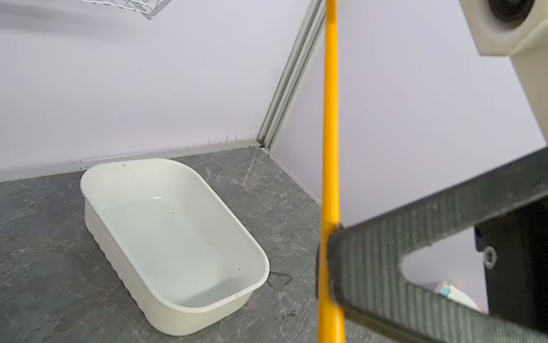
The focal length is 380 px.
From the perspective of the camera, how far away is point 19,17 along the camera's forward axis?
496 mm

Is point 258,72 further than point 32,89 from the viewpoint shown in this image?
Yes

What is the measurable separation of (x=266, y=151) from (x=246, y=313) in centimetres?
47.2

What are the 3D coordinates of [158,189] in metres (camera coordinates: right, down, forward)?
(-0.170, 0.030, 0.602)

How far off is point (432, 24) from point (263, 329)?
1.846 feet

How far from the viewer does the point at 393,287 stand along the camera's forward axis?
7.7 cm

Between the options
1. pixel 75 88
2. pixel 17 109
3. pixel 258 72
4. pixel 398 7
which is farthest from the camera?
pixel 258 72

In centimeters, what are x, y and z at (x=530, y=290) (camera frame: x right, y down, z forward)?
(7.1, 3.0, 9.3)

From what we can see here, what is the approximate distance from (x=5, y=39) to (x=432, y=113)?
2.074 feet

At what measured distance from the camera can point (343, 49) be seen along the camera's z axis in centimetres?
80.2

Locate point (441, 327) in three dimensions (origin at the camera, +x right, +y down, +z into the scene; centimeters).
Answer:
(3.5, 3.0, 7.2)

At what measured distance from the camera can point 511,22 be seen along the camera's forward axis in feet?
0.398

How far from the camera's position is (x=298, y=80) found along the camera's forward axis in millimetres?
877

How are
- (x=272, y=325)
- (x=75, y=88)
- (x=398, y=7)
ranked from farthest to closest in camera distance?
(x=398, y=7), (x=75, y=88), (x=272, y=325)

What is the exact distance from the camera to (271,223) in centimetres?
68.1

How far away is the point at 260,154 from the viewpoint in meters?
0.866

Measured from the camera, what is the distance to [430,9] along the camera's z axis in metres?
0.679

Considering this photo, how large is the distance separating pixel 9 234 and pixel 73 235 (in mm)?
62

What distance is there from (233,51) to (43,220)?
0.414m

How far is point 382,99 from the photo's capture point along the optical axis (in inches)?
29.79

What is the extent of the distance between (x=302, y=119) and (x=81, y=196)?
1.598 ft

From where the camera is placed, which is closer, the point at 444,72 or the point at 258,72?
the point at 444,72
